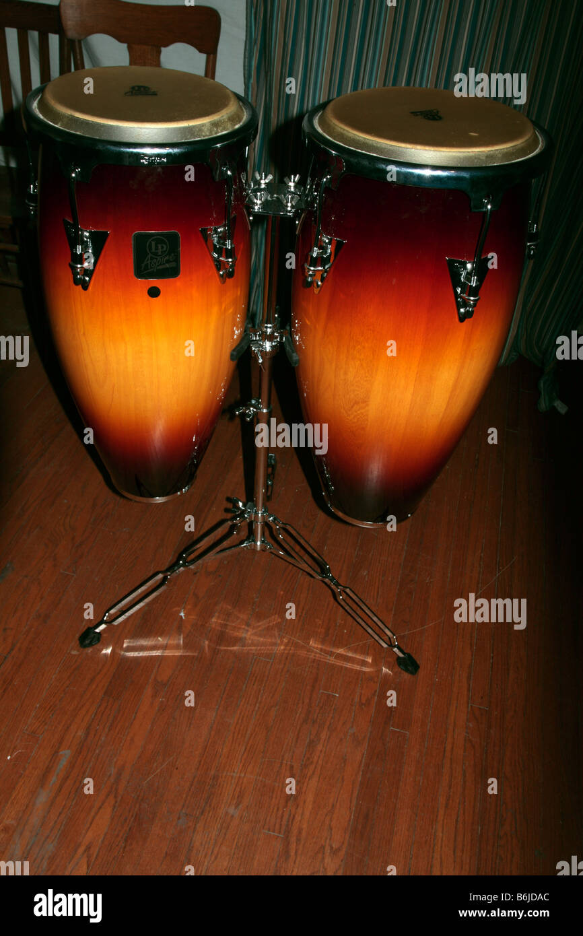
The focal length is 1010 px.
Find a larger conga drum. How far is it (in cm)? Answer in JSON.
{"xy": [404, 283], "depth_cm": 140.3}
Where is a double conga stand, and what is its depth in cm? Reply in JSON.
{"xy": [258, 512], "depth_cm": 183.7}
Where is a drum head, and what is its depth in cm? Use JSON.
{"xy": [429, 127], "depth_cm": 140.0}
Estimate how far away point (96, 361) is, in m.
1.524
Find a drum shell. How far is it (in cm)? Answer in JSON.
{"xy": [142, 333], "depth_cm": 147.7}
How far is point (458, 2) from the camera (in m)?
2.006
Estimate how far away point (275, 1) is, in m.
2.068
